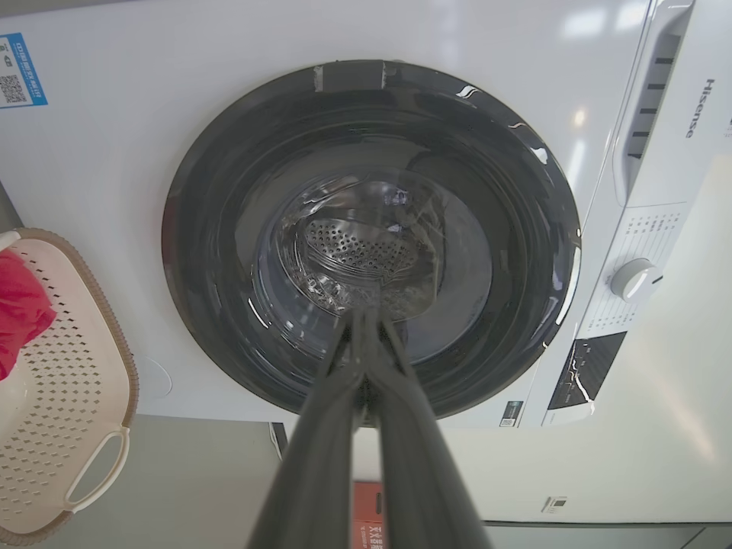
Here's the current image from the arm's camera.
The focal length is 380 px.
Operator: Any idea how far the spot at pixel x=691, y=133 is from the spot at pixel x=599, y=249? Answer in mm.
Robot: 151 mm.
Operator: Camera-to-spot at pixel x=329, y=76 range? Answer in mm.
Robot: 338 mm.
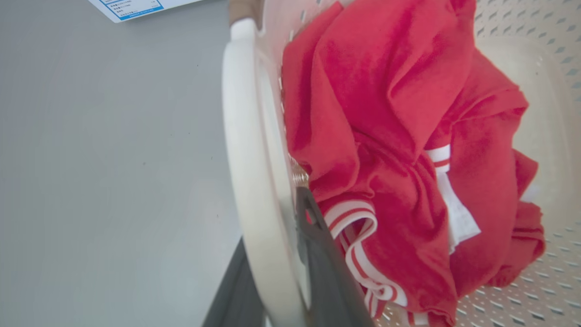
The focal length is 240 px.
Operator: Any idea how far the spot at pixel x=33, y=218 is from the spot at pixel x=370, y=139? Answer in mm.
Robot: 319 mm.
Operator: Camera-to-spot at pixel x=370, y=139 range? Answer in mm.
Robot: 138 mm.
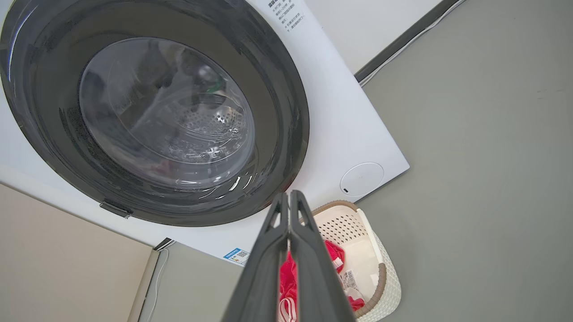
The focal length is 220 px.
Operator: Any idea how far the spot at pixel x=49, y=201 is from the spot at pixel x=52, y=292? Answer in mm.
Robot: 393 mm.
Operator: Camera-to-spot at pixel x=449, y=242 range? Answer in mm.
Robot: 418 mm.
